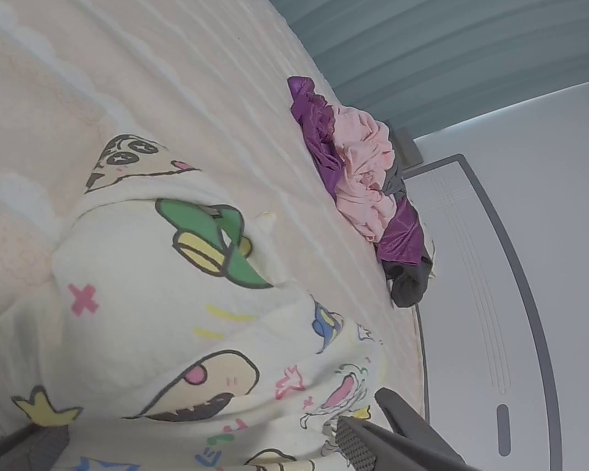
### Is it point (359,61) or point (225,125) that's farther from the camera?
Point (359,61).

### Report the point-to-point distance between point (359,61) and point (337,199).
Roughly 135.2 cm.

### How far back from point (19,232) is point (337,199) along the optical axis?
Roughly 40.4 cm.

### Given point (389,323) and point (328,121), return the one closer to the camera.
Point (328,121).

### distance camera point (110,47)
Roughly 14.1 cm.

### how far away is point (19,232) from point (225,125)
Roughly 18.7 cm.

